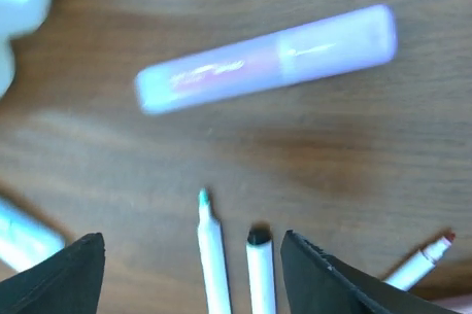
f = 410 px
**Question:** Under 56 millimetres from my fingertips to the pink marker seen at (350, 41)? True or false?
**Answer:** False

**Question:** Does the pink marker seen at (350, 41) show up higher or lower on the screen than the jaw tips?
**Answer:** Higher

